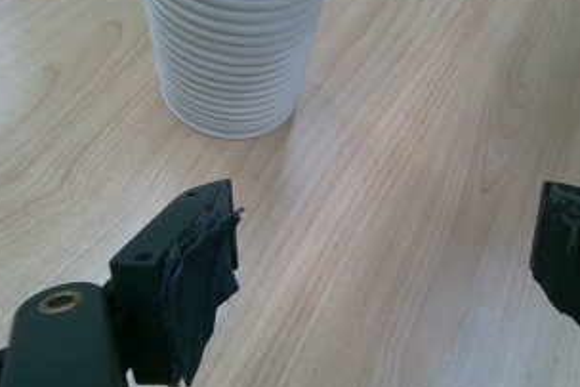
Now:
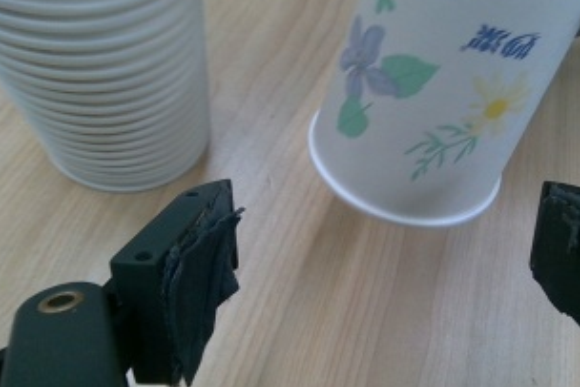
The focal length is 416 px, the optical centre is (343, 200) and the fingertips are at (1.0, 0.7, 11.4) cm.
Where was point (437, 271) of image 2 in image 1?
[482, 250]
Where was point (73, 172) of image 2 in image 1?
[184, 113]
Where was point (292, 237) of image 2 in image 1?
[359, 200]
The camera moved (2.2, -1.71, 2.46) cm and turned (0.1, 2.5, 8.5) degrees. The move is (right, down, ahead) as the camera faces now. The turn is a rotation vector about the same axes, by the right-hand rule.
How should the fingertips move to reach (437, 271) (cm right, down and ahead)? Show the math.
In image 1: (482, 250)
Lens distortion: small
Corrected for the turn = (482, 250) rotated by (-0.1, -2.5, -8.5) degrees = (468, 231)
Parallax in y = 231 - 271 = -40 px
Pixels from centre = 231 - 200 = 31 px
Depth = (focal length * move down - pixels from centre * move ahead) / parallax = (416 * (-1.71) - 31 * 2.46) / (-40) = (-711.36 - 76.26) / (-40) = -787.62 / (-40) = 19.7 cm
Right of the camera = (x - centre x) * depth / focal length = (437 - 343) * 19.7 / 416 = 4.5 cm
Down from the camera = (y - centre y) * depth / focal length = (271 - 200) * 19.7 / 416 = 3.4 cm
From the fingertips = (right, down, depth) - fingertips = (4.5, 3.4, 19.7) - (1.0, 0.7, 11.4) = (3.5, 2.7, 8.3) cm
Between the fingers? no
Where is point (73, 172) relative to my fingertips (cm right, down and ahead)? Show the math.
In image 1: (184, 113)
Lens distortion: small
Corrected for the turn = (184, 113) rotated by (-0.1, -2.5, -8.5) degrees = (152, 138)
Parallax in x = 152 - 73 = 79 px
Pixels from centre = 152 - 343 = -191 px
Depth = (focal length * move right - pixels from centre * move ahead) / parallax = (416 * 2.2 - (-191) * 2.46) / 79 = (915.2 - (-469.86)) / 79 = 1385.06 / 79 = 17.5 cm
Right of the camera = (x - centre x) * depth / focal length = (73 - 343) * 17.5 / 416 = -11.4 cm
Down from the camera = (y - centre y) * depth / focal length = (172 - 200) * 17.5 / 416 = -1.2 cm
From the fingertips = (right, down, depth) - fingertips = (-11.4, -1.2, 17.5) - (1.0, 0.7, 11.4) = (-12.4, -1.9, 6.1) cm
Between the fingers? no
